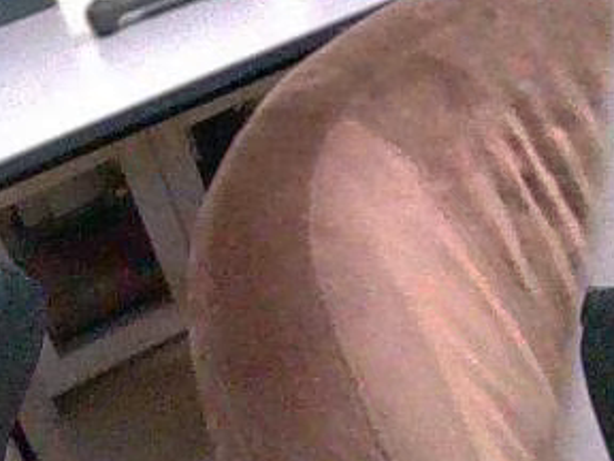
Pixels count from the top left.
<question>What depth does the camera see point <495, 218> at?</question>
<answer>approximately 66.5 centimetres</answer>
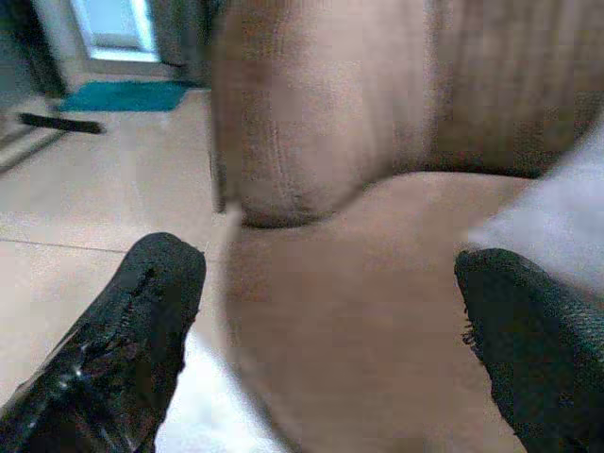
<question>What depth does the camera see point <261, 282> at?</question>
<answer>approximately 41.4 centimetres</answer>
